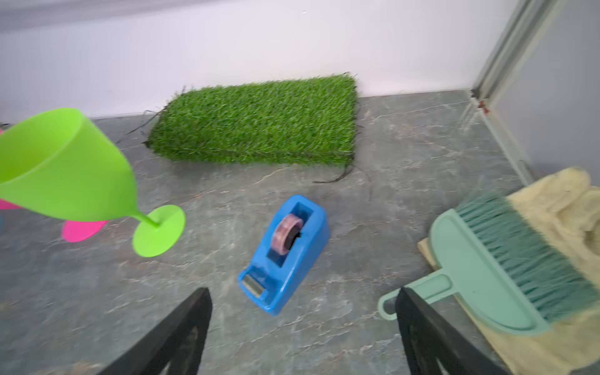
Prompt: With pixel x growing to the right, is the x of the lime green goblet at (x=67, y=176) minus the x of the blue tape dispenser at (x=297, y=236) positive or negative?
Response: negative

Prompt: After mirroring the image horizontally, which of the two has the smaller x coordinate, the lime green goblet at (x=67, y=176) or the blue tape dispenser at (x=297, y=236)?
Response: the blue tape dispenser

